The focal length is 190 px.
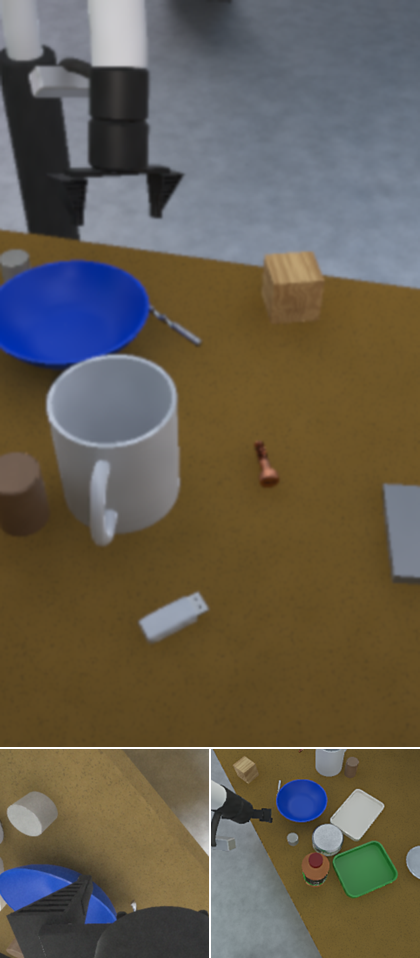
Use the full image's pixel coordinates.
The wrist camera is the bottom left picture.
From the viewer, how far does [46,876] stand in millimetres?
254

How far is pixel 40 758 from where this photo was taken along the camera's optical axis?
15.0cm

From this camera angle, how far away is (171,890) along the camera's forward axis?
19.5 cm

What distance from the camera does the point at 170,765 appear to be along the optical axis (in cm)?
67.5

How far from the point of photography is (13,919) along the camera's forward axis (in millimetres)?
99

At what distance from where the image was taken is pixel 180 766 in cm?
66.3

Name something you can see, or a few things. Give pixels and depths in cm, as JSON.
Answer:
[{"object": "cylinder", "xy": [32, 813], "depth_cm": 15.7}, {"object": "bowl", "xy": [41, 885], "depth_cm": 27.0}]

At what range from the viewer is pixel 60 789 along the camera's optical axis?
162 millimetres

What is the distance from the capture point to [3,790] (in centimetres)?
18.7

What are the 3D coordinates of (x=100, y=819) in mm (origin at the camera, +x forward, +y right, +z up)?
(167, -2, 29)
